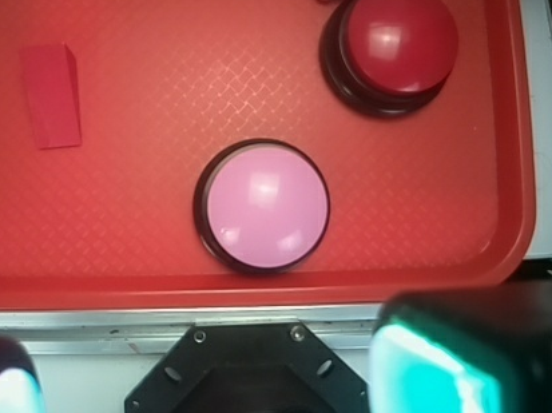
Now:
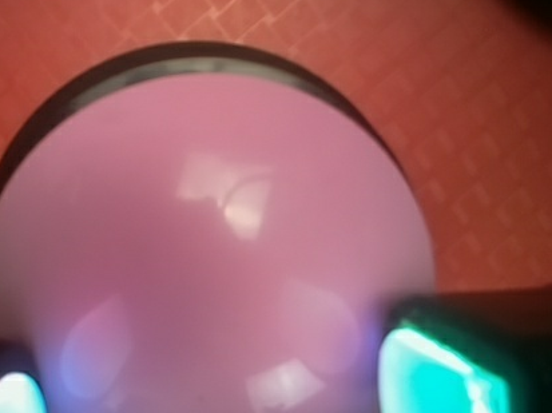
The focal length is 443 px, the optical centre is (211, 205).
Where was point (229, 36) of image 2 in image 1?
[260, 135]
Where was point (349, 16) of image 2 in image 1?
[298, 123]
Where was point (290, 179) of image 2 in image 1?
[281, 171]
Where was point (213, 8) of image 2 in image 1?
[254, 127]
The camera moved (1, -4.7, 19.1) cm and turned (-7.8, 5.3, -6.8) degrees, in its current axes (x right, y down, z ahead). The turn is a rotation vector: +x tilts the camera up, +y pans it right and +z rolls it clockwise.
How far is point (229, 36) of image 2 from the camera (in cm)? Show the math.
Same point in image 1: (260, 135)
Lens distortion: small
Corrected for the turn = (260, 135) rotated by (7.8, -5.3, 6.8) degrees = (231, 76)
Shift in y = 76 - 36 = 40 px
Pixels from centre = 76 - 205 = -129 px
Depth = (focal length · move down - pixels from centre · move ahead) / shift = (443 · (-4.7) - (-129) · 19.1) / 40 = (-2082.1 - (-2463.9)) / 40 = 381.8 / 40 = 9.5 cm
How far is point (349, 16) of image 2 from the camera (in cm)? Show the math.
Same point in image 1: (298, 123)
Lens distortion: small
Corrected for the turn = (298, 123) rotated by (7.8, -5.3, 6.8) degrees = (271, 69)
Shift in x = 271 - 349 = -78 px
Pixels from centre = 271 - 211 = 60 px
Depth = (focal length · move right - pixels from centre · move ahead) / shift = (443 · 1 - 60 · 19.1) / (-78) = (443 - 1146) / (-78) = -703 / (-78) = 9.0 cm
